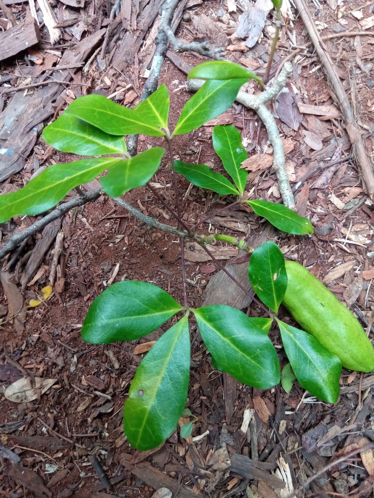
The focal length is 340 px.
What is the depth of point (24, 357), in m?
0.26
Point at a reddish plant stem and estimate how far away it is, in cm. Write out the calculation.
Location: (174, 179)
Endpoints: (167, 138), (179, 217)
Span in pixels = √((179 - 167)² + (217 - 138)²) = 80 px
Actual span ≈ 5.2 cm
Depth = focal length × actual span / span in pixels = 340 × 5.2 / 80 = 22.1 cm
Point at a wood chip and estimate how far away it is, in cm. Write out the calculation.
Location: (203, 256)
Endpoints: (184, 252), (238, 251)
Span in pixels = √((238 - 184)² + (252 - 251)²) = 54 px
Actual span ≈ 4.4 cm
Depth = focal length × actual span / span in pixels = 340 × 4.4 / 54 = 27.7 cm
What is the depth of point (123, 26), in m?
0.34
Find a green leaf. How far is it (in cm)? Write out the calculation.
Location: (159, 389)
Endpoints: (138, 449), (186, 315)
Span in pixels = √((186 - 138)² + (449 - 315)²) = 142 px
Actual span ≈ 8.1 cm
Depth = focal length × actual span / span in pixels = 340 × 8.1 / 142 = 19.4 cm
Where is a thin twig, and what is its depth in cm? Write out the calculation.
Location: (235, 280)
Endpoints: (200, 243), (271, 315)
Span in pixels = √((271 - 200)² + (315 - 243)²) = 101 px
Actual span ≈ 7.2 cm
Depth = focal length × actual span / span in pixels = 340 × 7.2 / 101 = 24.2 cm
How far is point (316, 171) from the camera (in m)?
0.30
